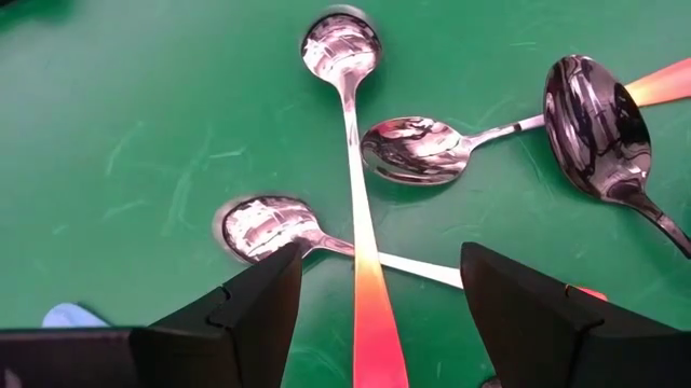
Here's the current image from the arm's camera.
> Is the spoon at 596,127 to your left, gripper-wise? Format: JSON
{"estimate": false}
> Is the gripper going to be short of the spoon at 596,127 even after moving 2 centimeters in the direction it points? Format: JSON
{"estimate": true}
